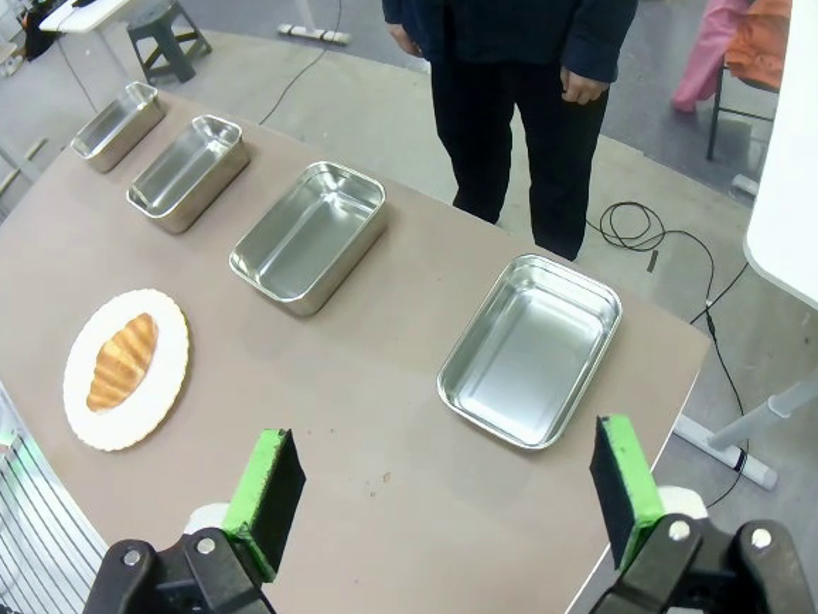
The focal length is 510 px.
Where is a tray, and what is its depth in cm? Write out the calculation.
Location: (517, 375)
Edges: (472, 321), (589, 381)
Apparent size = √((589 - 472)² + (381 - 321)²) = 131 px
Actual size ≈ 13.2 cm
Depth = focal length · actual size / apparent size = 510 · 13.2 / 131 = 51.4 cm
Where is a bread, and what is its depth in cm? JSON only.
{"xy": [123, 358], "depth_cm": 55.4}
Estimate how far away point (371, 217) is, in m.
0.572
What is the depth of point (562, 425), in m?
0.459
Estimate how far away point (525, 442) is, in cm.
47.6
